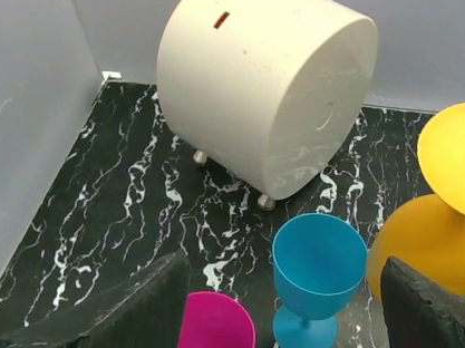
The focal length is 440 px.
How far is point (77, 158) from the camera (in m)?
0.648
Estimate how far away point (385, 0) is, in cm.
63.2
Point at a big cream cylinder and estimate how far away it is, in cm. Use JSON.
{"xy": [265, 60], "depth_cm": 42.7}
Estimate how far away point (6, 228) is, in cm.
56.0
